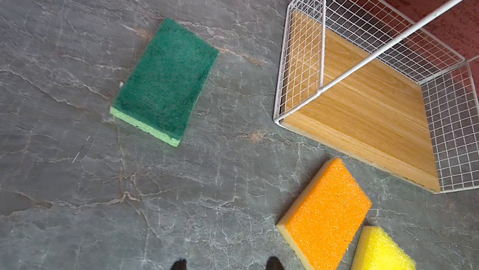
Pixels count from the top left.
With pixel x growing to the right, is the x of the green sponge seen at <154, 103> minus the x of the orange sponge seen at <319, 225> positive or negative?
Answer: Negative
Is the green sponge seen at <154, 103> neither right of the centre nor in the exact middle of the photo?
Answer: Yes
